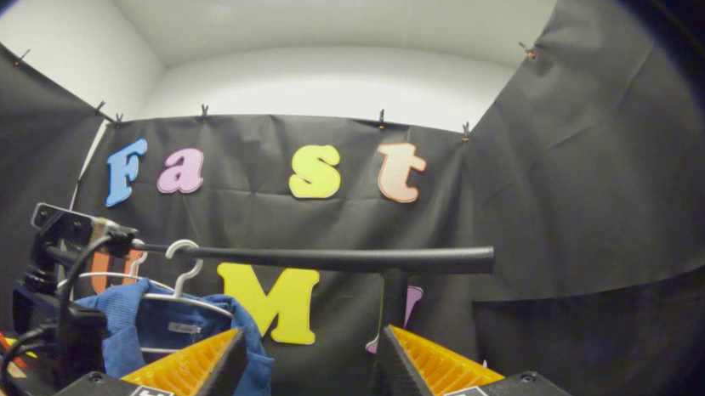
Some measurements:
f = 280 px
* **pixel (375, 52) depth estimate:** 2381 millimeters
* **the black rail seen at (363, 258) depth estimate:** 220 millimeters
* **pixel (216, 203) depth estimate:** 934 millimeters
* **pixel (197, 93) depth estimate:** 2089 millimeters
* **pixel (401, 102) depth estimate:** 2048 millimeters
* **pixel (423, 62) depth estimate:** 2346 millimeters
